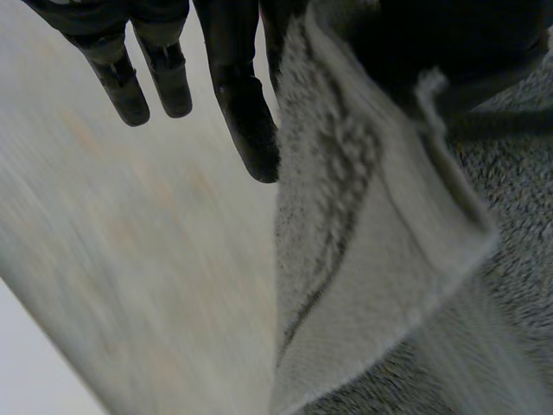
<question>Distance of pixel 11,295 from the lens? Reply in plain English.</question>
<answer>Roughly 506 millimetres.</answer>
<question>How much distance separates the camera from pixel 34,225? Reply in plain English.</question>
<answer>That's 520 millimetres.</answer>
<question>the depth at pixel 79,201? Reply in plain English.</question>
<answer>Roughly 529 millimetres from the viewpoint.</answer>
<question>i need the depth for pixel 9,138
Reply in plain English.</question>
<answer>524 millimetres.</answer>
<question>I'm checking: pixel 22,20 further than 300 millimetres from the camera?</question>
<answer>Yes</answer>
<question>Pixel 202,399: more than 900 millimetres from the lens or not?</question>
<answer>No</answer>
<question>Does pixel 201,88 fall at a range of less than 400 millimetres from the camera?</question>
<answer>No</answer>
